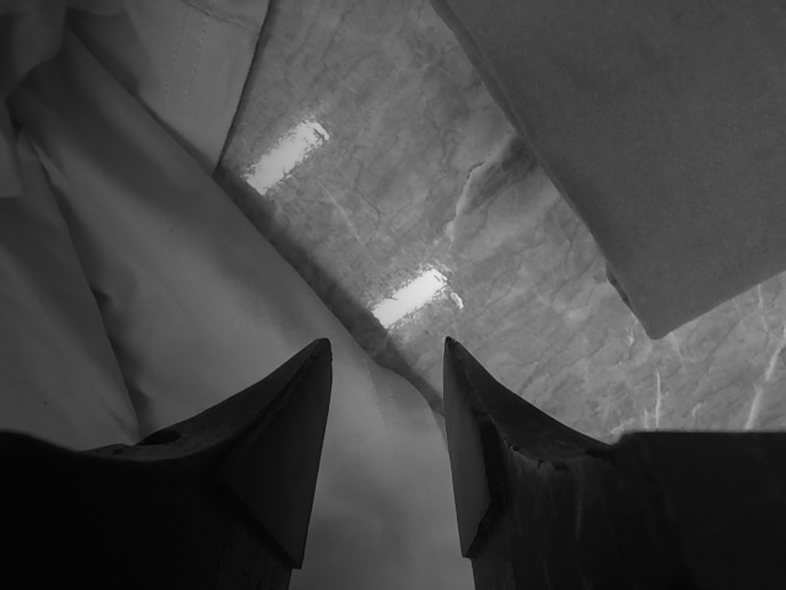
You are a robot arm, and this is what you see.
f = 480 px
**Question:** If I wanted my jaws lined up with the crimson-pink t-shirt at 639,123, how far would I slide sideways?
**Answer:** right 7.3 cm

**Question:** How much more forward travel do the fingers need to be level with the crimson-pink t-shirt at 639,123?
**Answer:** 4.6 cm

